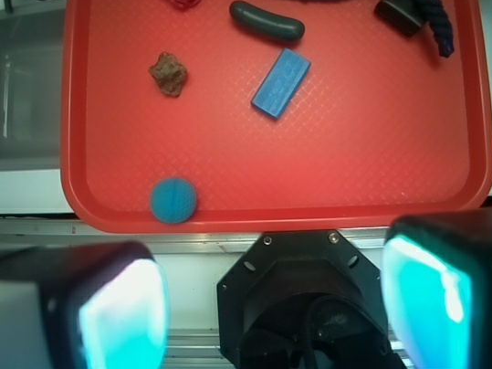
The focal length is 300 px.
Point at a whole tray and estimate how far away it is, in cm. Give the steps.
Location: (475, 112)
Endpoints: (63, 82), (487, 82)
Size in the image = 487 - 63 = 424 px
Real size: about 40.6 cm
Distance from the camera = focal length * real size / size in the image = 300 * 40.6 / 424 = 28.7 cm
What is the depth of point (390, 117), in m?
0.29
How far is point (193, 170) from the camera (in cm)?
28.5
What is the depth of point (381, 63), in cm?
29.6
